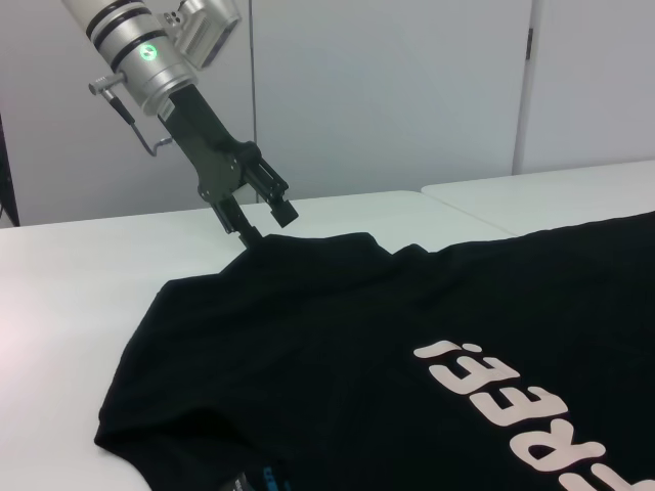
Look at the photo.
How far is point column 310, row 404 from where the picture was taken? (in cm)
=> 37.3
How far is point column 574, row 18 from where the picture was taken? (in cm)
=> 92.9
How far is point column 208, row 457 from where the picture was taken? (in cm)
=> 32.9
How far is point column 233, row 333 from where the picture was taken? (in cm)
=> 45.7
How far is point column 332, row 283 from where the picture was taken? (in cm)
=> 53.3
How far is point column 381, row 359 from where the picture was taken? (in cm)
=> 42.5
